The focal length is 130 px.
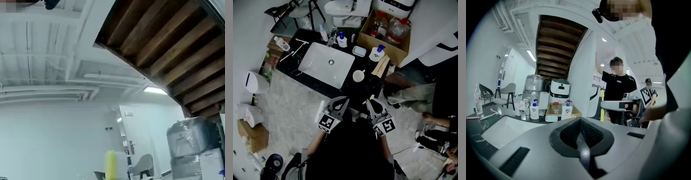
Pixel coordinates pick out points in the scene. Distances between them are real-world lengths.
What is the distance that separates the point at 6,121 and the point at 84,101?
166.6 cm

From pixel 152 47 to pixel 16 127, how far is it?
2.590 meters

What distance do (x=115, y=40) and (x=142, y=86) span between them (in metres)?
1.542

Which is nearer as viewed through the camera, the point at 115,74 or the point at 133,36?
the point at 133,36

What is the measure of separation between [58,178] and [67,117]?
1226 millimetres

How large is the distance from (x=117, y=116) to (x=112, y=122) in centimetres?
21.1

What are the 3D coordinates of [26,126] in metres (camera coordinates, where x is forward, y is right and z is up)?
(2.056, -1.604, -0.568)

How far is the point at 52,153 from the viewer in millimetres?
1972

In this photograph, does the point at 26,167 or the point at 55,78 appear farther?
the point at 55,78

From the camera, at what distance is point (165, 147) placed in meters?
3.212

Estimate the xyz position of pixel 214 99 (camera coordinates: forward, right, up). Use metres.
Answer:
(1.908, 1.725, -0.044)

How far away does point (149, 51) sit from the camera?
1858 millimetres

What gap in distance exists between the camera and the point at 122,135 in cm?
279.0

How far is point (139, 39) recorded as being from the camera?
1.829m

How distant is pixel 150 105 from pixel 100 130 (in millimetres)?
1879

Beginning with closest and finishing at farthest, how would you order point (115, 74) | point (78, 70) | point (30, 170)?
point (30, 170), point (78, 70), point (115, 74)

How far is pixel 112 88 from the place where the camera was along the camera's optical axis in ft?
11.042

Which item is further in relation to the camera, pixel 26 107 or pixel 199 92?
pixel 26 107

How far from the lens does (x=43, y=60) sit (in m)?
2.133

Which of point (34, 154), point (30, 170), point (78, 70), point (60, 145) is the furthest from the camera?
point (78, 70)

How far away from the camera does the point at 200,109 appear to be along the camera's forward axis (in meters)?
2.120

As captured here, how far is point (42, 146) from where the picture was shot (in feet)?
6.447

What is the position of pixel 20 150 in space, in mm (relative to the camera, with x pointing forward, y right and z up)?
(1755, -1643, -936)
